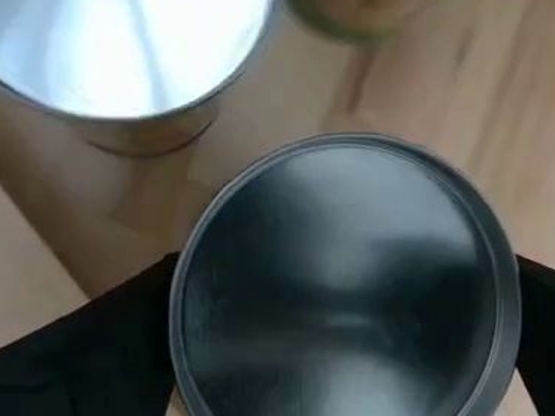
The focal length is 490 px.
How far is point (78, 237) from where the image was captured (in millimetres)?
182

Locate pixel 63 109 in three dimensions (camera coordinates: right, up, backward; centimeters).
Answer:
(-4.0, 1.9, -9.3)

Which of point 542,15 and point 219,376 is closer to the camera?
point 219,376

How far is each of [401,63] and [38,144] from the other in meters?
0.147

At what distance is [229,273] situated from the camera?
0.089 m

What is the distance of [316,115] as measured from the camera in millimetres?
196

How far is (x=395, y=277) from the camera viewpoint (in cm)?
9.2

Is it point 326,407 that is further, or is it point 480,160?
point 480,160

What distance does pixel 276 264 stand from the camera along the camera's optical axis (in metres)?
0.090

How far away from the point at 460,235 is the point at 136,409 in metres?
0.064

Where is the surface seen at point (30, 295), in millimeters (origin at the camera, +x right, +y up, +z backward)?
(-71, -25, -144)

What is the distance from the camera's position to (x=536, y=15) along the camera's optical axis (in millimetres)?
213

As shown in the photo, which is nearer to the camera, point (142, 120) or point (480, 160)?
point (142, 120)

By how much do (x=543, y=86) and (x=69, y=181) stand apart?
0.208 meters

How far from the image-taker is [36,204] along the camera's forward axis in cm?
17.8

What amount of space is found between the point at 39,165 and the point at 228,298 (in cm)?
12.2

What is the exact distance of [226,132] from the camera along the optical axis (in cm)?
19.0
